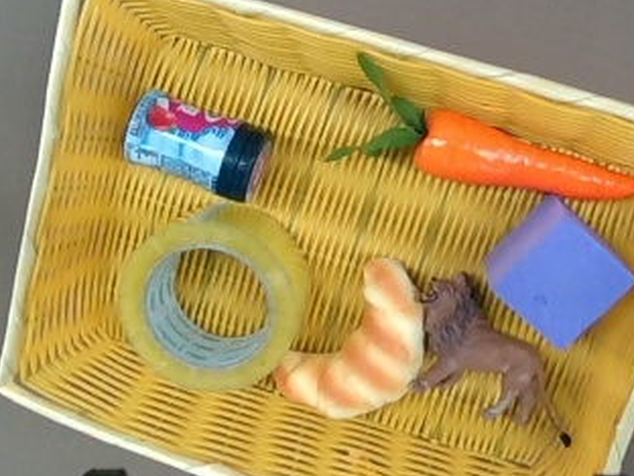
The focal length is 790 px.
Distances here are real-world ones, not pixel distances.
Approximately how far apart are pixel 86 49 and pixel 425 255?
0.788 feet

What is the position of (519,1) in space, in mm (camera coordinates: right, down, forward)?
(124, -145, 466)

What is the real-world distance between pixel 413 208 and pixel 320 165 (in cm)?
6.6

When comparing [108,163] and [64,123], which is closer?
[64,123]

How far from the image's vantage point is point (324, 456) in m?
0.53

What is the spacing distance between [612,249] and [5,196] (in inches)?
15.93

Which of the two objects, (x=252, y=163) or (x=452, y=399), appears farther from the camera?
(x=452, y=399)

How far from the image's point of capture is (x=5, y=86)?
543 mm

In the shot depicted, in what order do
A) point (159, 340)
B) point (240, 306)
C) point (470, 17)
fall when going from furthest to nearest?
point (240, 306) → point (159, 340) → point (470, 17)

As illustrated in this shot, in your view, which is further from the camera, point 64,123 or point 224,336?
point 224,336

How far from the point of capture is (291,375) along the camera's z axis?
52.6 cm

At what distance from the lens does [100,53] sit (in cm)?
48.1

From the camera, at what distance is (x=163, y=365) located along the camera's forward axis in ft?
1.69

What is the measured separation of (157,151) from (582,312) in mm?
265

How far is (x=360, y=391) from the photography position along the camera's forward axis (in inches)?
19.91

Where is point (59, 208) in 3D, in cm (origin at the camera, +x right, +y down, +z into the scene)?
(-15.6, -1.9, 50.6)

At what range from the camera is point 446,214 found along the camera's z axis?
19.76 inches

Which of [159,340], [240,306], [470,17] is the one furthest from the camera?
[240,306]

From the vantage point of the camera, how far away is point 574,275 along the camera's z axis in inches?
17.16

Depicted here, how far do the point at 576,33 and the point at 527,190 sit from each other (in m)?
0.10

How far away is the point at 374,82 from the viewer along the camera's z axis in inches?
18.15

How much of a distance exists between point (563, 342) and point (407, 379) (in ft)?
0.34

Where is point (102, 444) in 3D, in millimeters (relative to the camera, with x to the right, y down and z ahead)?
(-152, 148, 594)
